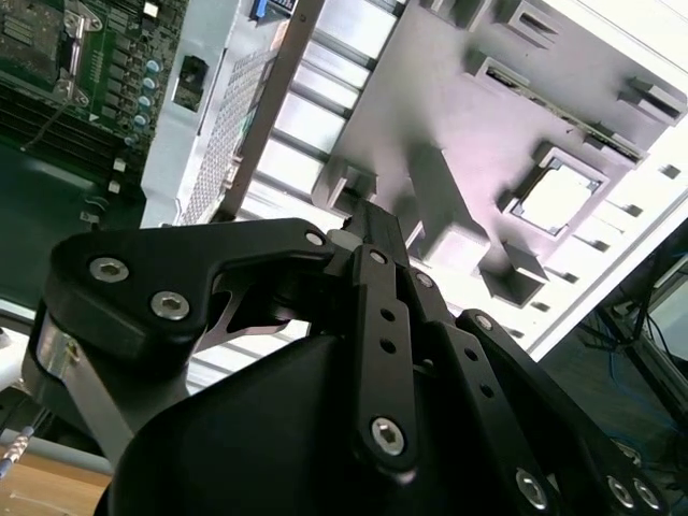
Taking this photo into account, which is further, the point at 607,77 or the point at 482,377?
the point at 607,77

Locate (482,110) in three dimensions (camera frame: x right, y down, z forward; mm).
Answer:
(105, -109, 319)

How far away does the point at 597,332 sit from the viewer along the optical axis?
1110 millimetres

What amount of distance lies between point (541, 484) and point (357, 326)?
0.138 ft

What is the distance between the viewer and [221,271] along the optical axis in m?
0.09

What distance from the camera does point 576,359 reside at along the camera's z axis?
5.131 feet

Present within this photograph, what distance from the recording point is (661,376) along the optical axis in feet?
3.31

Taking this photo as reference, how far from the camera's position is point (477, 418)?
0.254ft

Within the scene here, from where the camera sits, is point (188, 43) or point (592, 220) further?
point (592, 220)

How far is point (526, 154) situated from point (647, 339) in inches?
42.73

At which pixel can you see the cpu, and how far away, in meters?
(558,198), 0.337 meters

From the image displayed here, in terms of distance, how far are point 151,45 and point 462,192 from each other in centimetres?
25.8

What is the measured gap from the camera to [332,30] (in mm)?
299

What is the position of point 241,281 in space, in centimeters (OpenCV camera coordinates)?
(-2.4, 0.6, 10.0)

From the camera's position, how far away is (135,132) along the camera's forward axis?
32.2 centimetres

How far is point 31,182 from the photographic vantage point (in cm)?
31.8

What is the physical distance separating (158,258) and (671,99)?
1.138 ft

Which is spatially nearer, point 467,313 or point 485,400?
point 485,400
